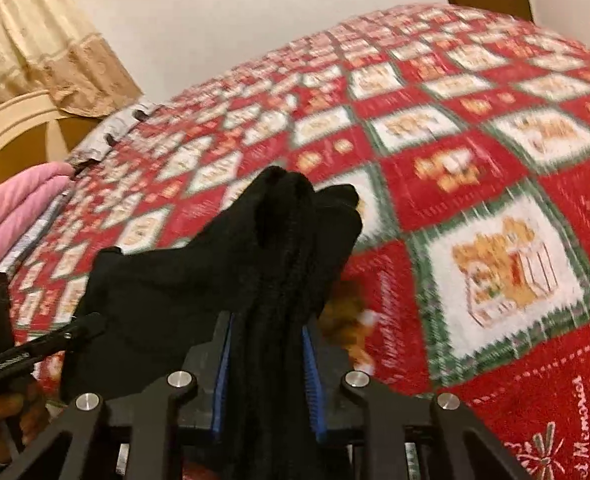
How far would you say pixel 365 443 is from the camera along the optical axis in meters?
0.054

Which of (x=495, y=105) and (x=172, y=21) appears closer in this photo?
(x=495, y=105)

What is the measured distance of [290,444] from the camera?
0.318 feet

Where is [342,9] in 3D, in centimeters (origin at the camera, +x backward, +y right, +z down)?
(-179.8, 40.0, -169.3)

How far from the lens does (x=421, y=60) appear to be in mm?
447

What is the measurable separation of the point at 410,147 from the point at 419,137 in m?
0.019

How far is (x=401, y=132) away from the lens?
27.4 centimetres

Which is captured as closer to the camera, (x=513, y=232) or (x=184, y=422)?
(x=184, y=422)

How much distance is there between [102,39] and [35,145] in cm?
100.3

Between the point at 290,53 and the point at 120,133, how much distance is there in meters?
0.810

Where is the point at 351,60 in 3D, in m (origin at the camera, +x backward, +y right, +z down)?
(-0.573, 0.131, -0.382)

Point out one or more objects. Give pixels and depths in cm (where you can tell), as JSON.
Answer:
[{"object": "pink blanket", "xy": [11, 217], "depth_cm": 59.9}, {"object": "pants", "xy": [211, 277]}]

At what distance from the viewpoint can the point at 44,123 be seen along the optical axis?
104.6 cm

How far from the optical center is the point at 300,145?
0.365 m

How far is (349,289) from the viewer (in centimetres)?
17.7

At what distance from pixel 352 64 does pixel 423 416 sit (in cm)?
62.7

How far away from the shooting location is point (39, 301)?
1.265 feet

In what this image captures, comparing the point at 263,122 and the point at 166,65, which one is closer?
the point at 263,122
